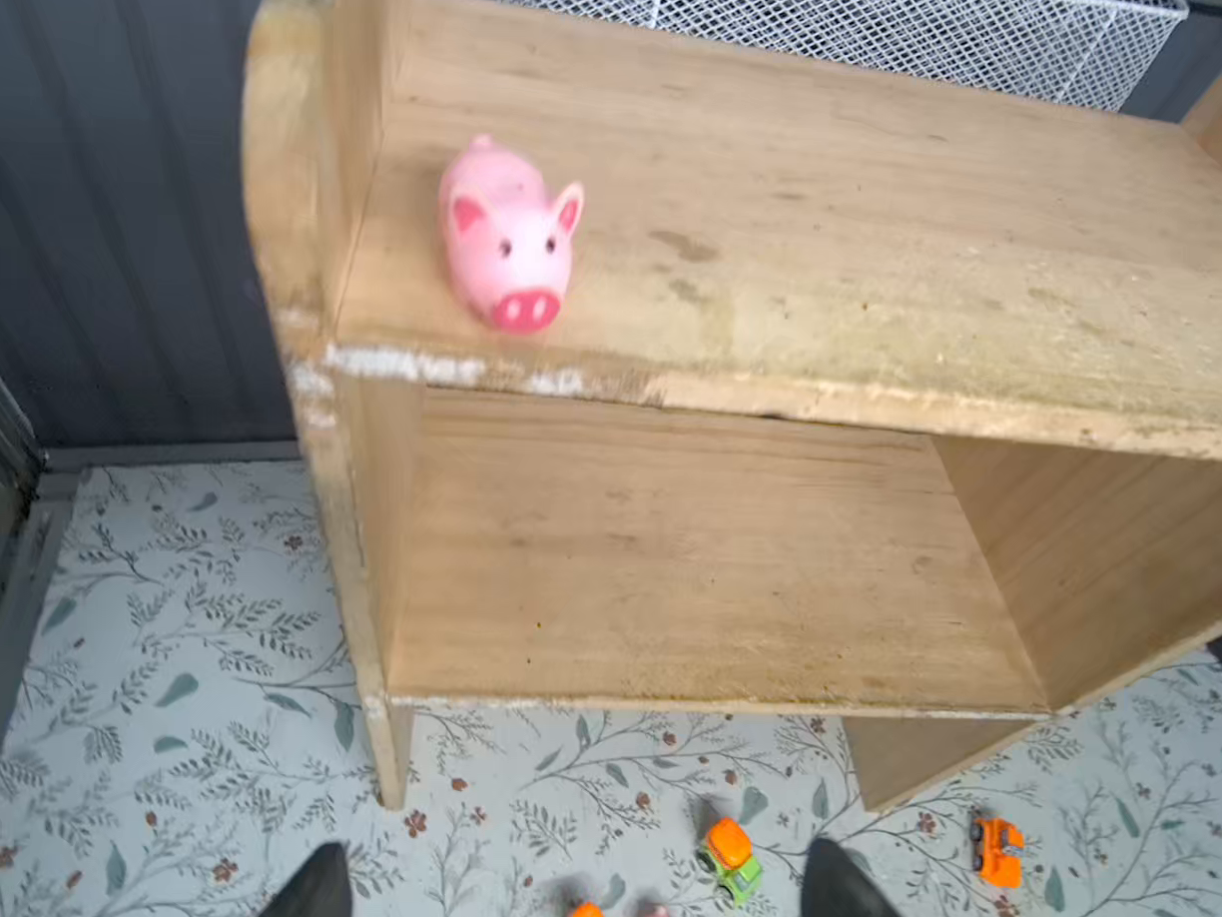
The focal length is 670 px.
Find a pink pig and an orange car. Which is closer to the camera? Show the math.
Pink pig: pixel (509, 234), depth ≈ 15.3 cm
Orange car: pixel (995, 837), depth ≈ 53.6 cm
Depths: 15.3 < 53.6
Closer to the camera: pink pig
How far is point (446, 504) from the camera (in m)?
0.397
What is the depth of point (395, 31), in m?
0.225
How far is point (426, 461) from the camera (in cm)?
41.3
